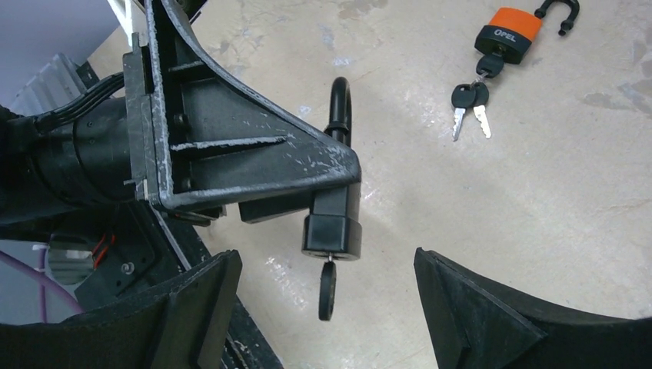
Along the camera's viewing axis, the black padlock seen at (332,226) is 15.0 cm out.
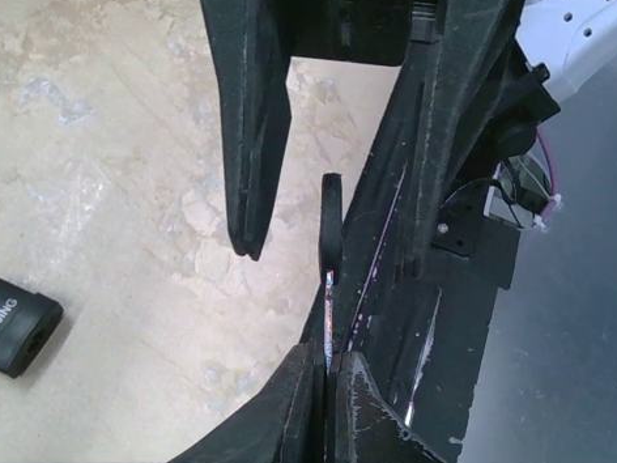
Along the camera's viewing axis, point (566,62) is 39.0 cm out.
